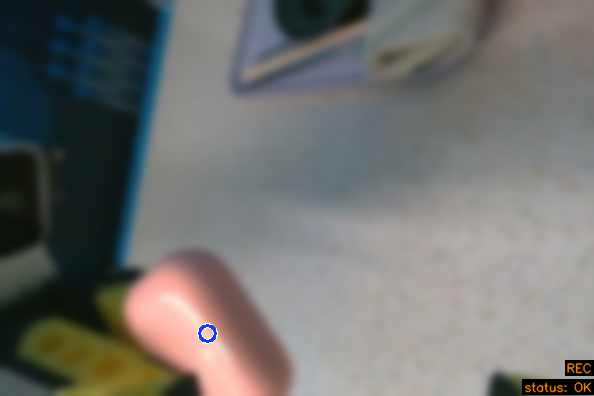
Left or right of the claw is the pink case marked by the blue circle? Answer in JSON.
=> {"answer": "left"}
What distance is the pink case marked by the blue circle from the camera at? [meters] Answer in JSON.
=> {"answer_m": 0.121}
